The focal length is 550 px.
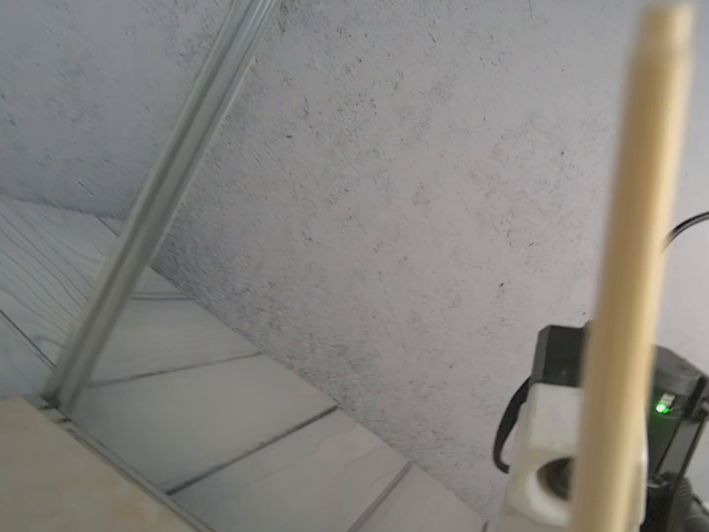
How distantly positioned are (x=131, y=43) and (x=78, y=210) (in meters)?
0.200

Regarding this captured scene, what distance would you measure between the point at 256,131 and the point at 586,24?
1.476 ft

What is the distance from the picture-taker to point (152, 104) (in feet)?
2.623

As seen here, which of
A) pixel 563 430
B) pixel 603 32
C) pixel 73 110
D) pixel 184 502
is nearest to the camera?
pixel 563 430

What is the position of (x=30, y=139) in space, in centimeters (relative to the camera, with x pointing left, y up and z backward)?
(31.5, 11.4, -71.3)

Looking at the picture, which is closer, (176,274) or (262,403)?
(262,403)

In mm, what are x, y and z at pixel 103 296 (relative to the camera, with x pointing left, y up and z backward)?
(314, -47, -855)

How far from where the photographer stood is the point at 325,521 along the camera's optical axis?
758mm

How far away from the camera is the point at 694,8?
23.86 inches

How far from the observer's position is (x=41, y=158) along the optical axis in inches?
28.83

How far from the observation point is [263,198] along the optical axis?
82.2cm

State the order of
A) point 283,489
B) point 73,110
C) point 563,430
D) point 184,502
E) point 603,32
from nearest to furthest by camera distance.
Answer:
point 563,430, point 603,32, point 73,110, point 283,489, point 184,502

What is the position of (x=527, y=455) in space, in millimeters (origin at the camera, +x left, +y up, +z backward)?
(-40, -42, -120)

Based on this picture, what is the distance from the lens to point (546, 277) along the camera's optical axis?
66.0cm

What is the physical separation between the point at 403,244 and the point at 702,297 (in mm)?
387

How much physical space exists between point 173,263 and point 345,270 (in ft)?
0.831

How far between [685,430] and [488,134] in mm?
538

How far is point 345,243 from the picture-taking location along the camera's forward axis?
772 millimetres

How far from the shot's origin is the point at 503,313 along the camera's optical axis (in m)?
0.680

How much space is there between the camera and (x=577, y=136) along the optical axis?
0.655 meters

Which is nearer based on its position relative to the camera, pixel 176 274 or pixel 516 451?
pixel 516 451

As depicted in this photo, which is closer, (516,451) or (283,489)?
(516,451)

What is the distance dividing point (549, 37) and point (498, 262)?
0.266 m
